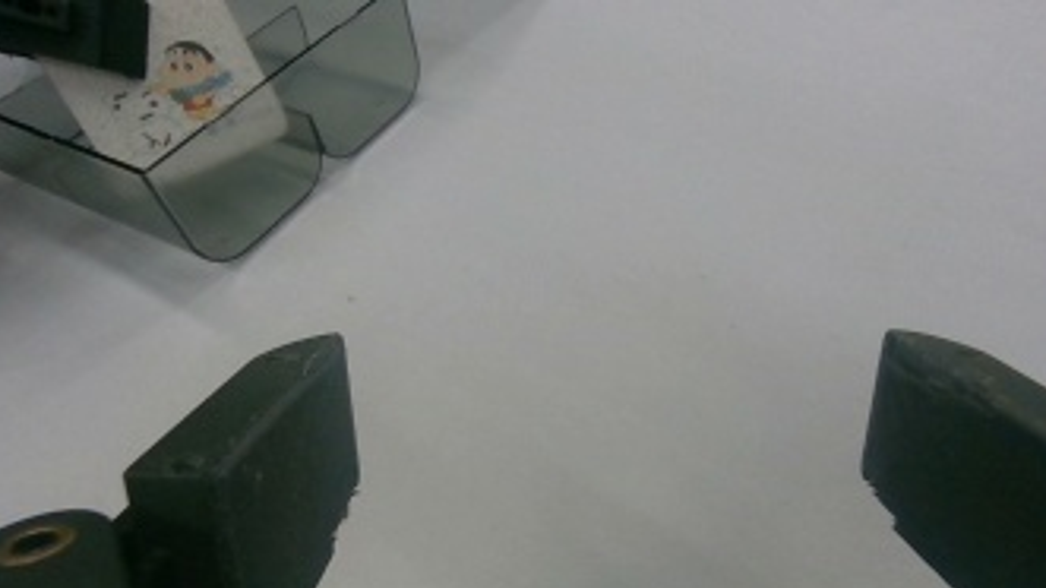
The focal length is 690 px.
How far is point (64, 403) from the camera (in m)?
0.200
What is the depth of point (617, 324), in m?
0.203
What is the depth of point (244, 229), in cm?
22.7
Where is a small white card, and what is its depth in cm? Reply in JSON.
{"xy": [140, 118], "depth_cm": 22.0}
